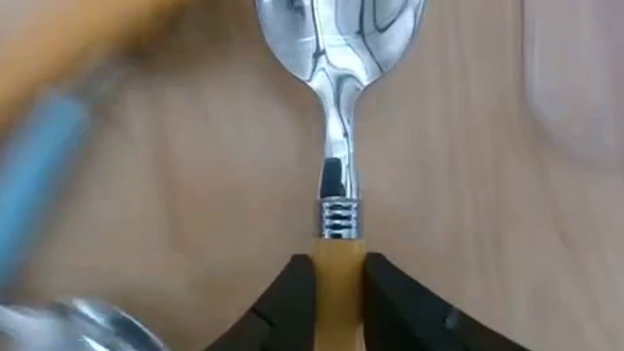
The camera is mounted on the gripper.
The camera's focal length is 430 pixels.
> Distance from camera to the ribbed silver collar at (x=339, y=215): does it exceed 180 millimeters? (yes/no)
no
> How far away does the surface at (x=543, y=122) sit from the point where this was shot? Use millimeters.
approx. 143 millimeters
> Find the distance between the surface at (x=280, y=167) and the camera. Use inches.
approx. 5.3 inches
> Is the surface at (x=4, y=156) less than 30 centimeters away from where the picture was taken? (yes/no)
yes
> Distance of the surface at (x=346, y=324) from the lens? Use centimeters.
approx. 9.7 centimeters
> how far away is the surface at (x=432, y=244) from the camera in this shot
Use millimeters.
approx. 138 millimeters
